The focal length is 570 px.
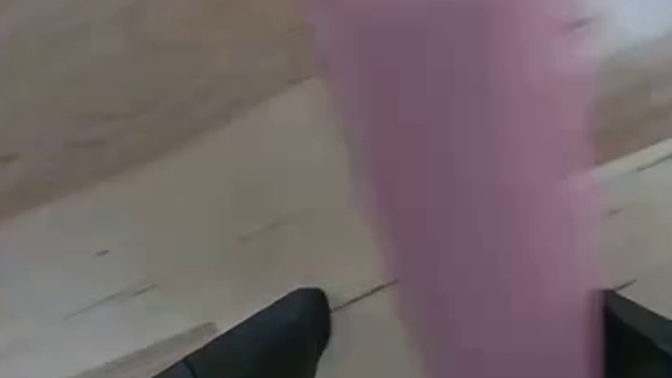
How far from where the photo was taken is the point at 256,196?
0.328 ft

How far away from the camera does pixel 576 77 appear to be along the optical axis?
0.293ft

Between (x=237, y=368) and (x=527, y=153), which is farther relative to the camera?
(x=527, y=153)

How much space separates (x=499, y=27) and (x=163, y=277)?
0.237ft

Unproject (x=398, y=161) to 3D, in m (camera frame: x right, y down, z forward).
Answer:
(0.011, -0.005, 0.096)

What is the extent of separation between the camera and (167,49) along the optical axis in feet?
0.315

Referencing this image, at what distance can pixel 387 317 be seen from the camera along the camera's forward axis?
10.2cm

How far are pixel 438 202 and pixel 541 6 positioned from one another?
36mm

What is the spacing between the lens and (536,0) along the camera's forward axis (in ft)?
0.287

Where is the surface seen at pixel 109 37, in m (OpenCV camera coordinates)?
(-0.036, -0.024, 0.097)

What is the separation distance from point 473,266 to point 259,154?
42 mm

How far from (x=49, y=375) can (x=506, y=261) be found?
89mm

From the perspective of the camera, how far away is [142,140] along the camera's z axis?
100 mm

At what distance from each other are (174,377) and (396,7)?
6.2 cm

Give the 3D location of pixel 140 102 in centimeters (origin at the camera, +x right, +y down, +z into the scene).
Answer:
(-3.2, -1.4, 9.9)

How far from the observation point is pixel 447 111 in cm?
9.3

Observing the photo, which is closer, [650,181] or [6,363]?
[650,181]

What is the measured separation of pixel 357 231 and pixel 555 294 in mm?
38

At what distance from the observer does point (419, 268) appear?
0.327 ft

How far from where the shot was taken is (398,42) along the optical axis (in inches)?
3.60
